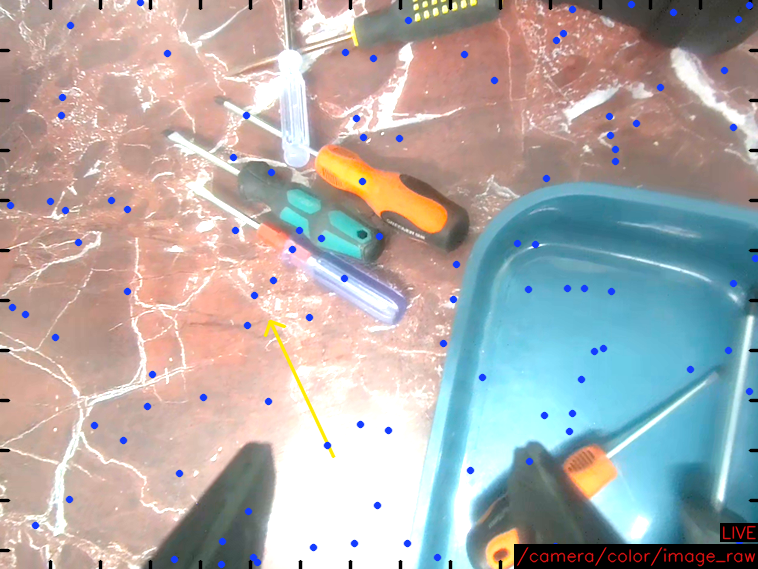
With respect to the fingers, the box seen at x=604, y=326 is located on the right.
